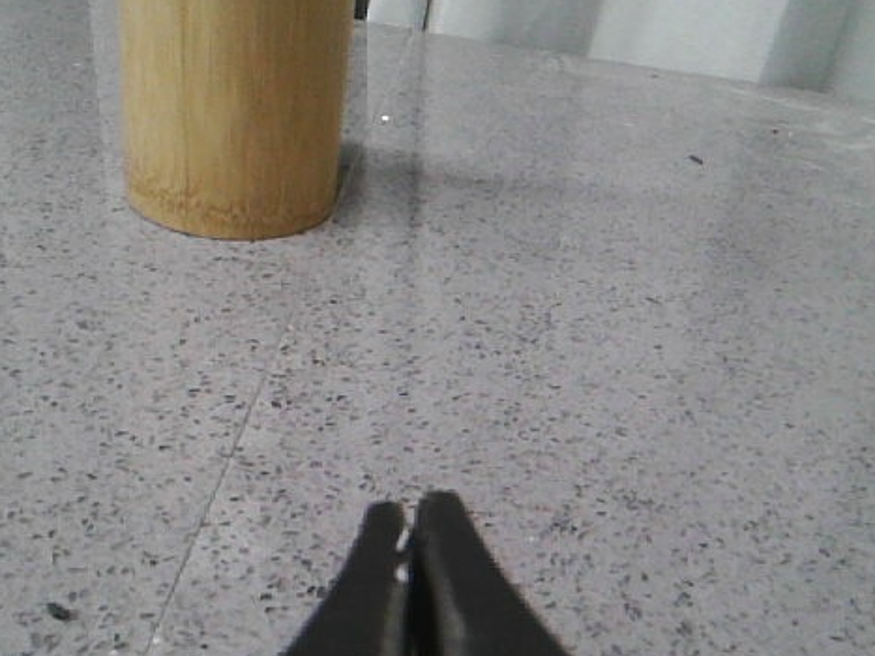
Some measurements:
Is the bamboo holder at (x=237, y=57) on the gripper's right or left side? Left for the bamboo holder at (x=237, y=57).
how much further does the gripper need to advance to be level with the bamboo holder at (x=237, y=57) That'd be 20.6 cm.
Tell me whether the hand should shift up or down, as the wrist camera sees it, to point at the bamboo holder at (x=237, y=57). Looks like up.
